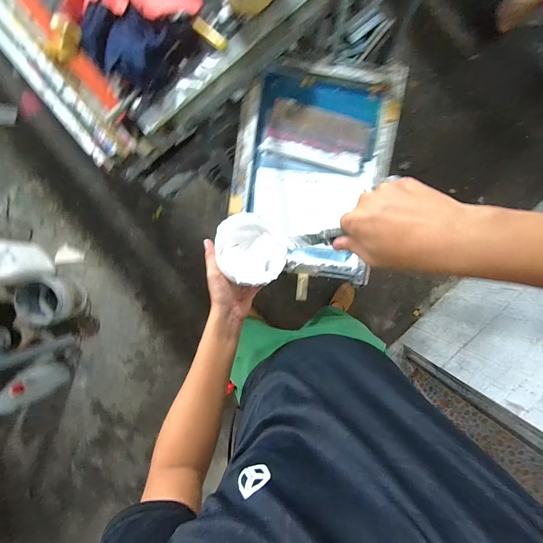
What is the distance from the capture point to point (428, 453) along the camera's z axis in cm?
21.0

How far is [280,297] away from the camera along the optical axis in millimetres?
1381

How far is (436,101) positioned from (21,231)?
8.146ft

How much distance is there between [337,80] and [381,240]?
673mm

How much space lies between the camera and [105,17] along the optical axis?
1.773ft

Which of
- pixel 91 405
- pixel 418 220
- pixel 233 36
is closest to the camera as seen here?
pixel 418 220

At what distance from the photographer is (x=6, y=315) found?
1320mm

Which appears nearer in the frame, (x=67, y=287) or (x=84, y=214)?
(x=67, y=287)

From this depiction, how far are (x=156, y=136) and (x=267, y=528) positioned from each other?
71.9 cm

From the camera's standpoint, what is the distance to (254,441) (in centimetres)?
29.8

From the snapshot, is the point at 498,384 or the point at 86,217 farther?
the point at 86,217

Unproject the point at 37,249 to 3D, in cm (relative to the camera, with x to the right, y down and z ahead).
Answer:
(-125.3, -11.9, 144.8)

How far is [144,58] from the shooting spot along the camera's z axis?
0.552 m

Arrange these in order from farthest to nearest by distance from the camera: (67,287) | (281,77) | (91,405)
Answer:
(91,405) > (67,287) > (281,77)

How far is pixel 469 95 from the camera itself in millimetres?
1443

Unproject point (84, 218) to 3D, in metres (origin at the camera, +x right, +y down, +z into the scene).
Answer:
(-1.047, -0.296, 1.512)

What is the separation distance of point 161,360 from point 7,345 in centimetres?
68.7

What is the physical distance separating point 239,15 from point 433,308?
140.8 centimetres

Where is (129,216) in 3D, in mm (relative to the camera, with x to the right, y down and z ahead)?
(-783, -305, 1485)

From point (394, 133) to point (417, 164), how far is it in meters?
1.226

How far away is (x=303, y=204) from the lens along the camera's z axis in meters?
0.720

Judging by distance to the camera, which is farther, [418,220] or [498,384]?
[498,384]

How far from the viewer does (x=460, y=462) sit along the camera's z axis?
0.635 feet
